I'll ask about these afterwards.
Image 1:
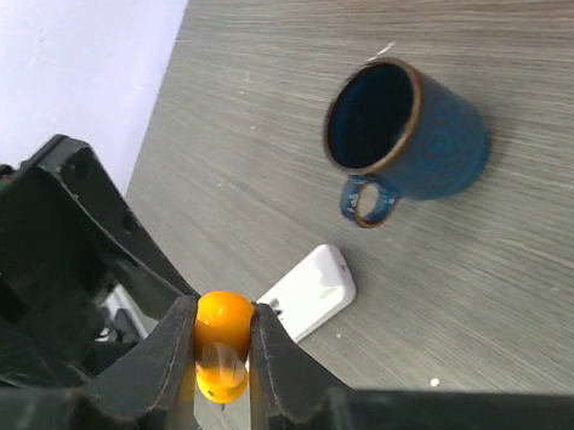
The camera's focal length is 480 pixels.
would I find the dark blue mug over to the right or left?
right
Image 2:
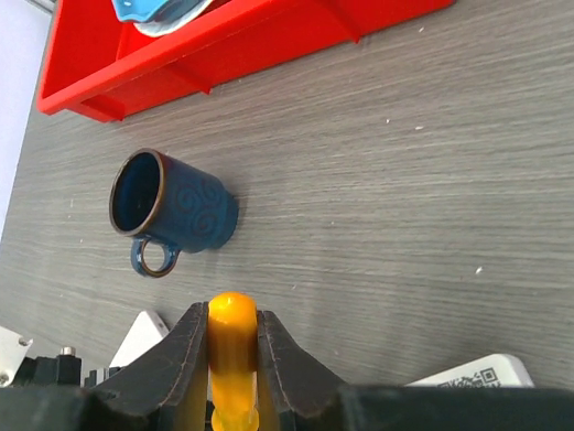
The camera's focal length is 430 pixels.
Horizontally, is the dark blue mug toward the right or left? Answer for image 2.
left
